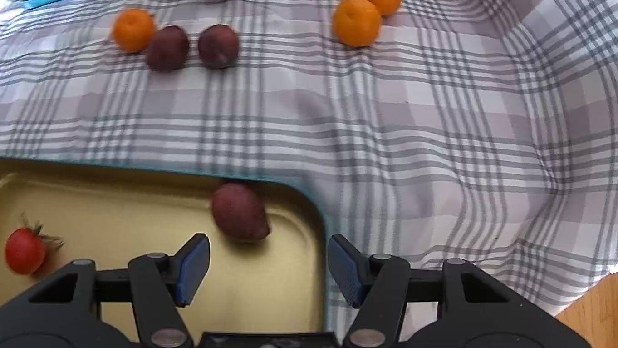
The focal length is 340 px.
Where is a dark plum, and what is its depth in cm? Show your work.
Position in the image: (239, 217)
Opposite edges: (231, 182), (246, 244)
Span in pixels = sqrt((246 - 231)^2 + (244 - 182)^2) = 64 px
Physical span: about 4.2 cm
Distance from the camera = focal length * physical span / span in pixels = 340 * 4.2 / 64 = 22.3 cm
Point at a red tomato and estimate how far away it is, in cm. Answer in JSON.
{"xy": [25, 256], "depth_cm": 19.5}
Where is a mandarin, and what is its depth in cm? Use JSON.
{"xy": [133, 29], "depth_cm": 27.5}
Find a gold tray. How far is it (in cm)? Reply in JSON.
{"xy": [126, 178], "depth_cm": 23.5}
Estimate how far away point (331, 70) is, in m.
0.28
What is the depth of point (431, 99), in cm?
26.0
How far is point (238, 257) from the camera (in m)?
0.23
